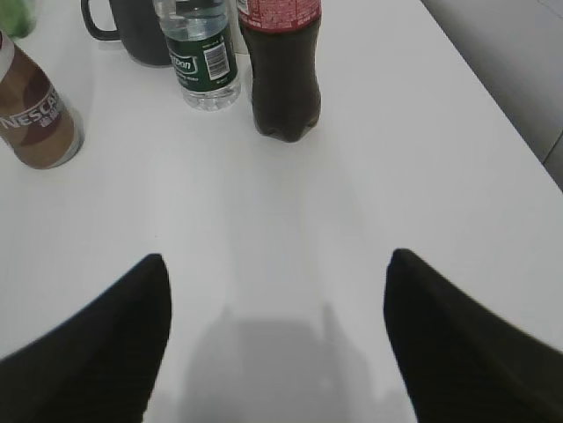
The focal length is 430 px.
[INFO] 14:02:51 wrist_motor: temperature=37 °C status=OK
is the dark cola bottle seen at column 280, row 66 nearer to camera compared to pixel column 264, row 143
Yes

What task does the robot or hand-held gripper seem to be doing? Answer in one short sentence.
The open, empty gripper seems to be poised over a table, perhaps about to pick up one of the items.

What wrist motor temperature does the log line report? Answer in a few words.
37 °C

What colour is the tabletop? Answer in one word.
White

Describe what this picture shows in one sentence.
Two dark gripper fingers reach over a pale, glossy table with a few drinks containers and a dark mug standing along its far side.

